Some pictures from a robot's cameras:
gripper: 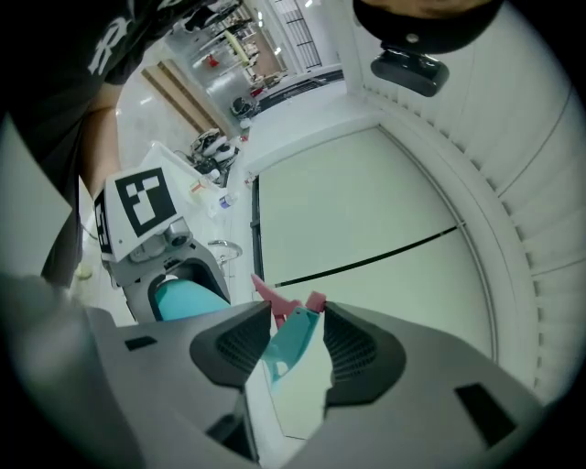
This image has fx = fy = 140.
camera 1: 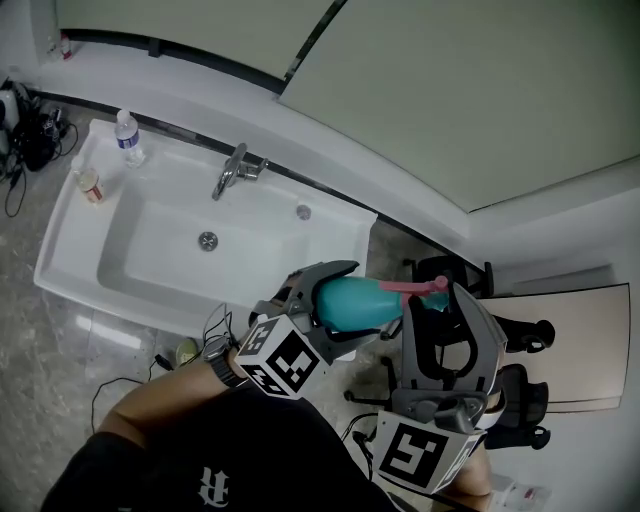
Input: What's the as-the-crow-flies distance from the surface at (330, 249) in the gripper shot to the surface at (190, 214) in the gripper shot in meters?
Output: About 1.12 meters.
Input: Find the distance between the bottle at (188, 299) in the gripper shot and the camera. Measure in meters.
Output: About 0.12 meters.
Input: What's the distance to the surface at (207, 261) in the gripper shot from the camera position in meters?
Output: About 0.18 meters.
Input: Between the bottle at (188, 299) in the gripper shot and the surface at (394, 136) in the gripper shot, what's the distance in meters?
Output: About 2.43 meters.
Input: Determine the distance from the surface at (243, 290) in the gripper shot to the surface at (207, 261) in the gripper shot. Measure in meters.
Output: About 1.37 meters.
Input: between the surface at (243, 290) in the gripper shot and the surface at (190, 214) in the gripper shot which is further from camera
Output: The surface at (243, 290) in the gripper shot.
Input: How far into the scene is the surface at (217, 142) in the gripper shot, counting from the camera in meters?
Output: About 1.76 meters.
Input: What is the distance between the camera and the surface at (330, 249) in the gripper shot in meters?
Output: About 1.27 meters.
